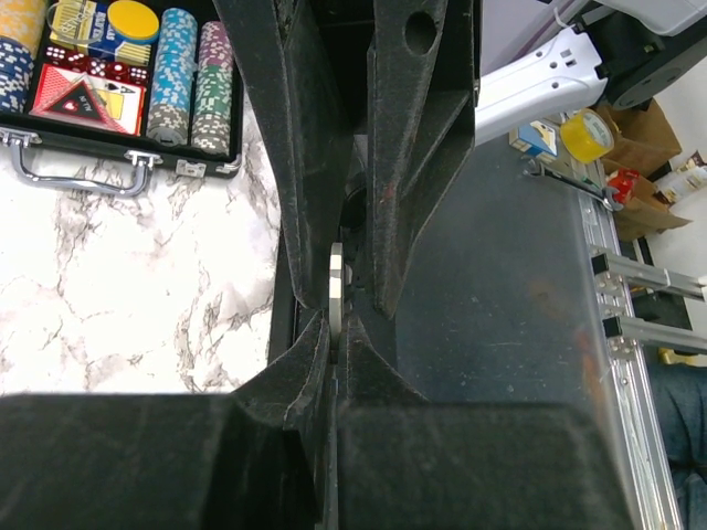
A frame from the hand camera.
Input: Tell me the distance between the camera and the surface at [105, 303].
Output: 40 cm
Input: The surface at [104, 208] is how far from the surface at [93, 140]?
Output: 6 cm
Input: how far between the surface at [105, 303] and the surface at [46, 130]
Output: 17 cm
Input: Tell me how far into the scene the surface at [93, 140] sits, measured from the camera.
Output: 41 cm
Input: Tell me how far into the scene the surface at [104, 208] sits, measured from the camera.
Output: 43 cm
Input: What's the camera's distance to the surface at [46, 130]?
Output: 40 cm
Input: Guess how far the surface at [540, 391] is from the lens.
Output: 59 cm
